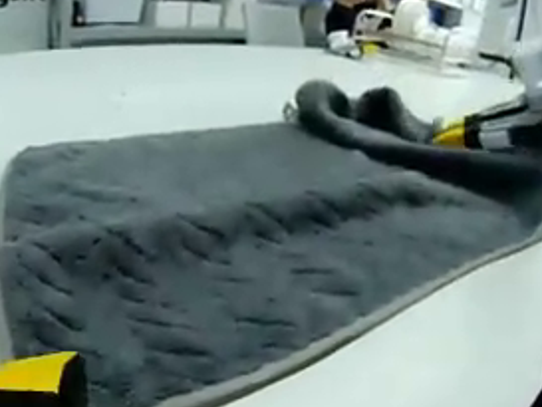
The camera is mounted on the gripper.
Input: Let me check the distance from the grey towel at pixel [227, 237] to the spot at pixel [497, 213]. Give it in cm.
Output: My estimate is 25.0 centimetres.
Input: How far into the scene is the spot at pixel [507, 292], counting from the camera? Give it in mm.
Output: The camera is 244 millimetres from the spot at pixel [507, 292].
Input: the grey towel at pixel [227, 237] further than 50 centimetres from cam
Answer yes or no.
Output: no
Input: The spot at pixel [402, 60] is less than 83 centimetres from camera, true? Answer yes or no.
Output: no
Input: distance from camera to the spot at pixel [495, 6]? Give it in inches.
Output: About 184.7 inches.
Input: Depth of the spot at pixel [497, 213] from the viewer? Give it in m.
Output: The depth is 0.346 metres.
